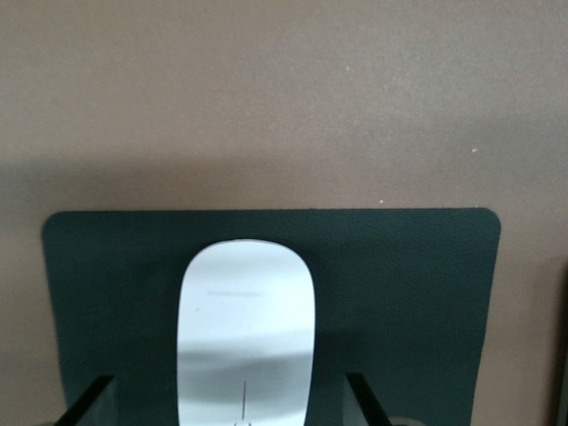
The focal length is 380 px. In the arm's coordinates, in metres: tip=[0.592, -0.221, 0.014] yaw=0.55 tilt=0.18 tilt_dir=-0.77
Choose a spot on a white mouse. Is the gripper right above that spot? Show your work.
White mouse: pixel (247, 361)
Where the gripper would land: (232, 376)
Offset right in the picture ≈ 0.007 m
Offset up in the picture ≈ 0.007 m
Picture right, in the arm's axes = (cos(yaw), sin(yaw)) = (cos(0.55), sin(0.55)) = (0.853, 0.523)
Picture up, in the arm's axes = (-sin(yaw), cos(yaw)) = (-0.523, 0.853)
Move = offset right × picture right + offset up × picture up = 0.007 × (0.853, 0.523) + 0.007 × (-0.523, 0.853) = (0.002, 0.010) m
New position = tip + move = (0.592, -0.221) + (0.002, 0.010) = (0.594, -0.211) m
Length of the move = √(0.002² + 0.010²) = 0.010 m
Lined up (within 0.02 m)? 0.010 < 0.02, so yes
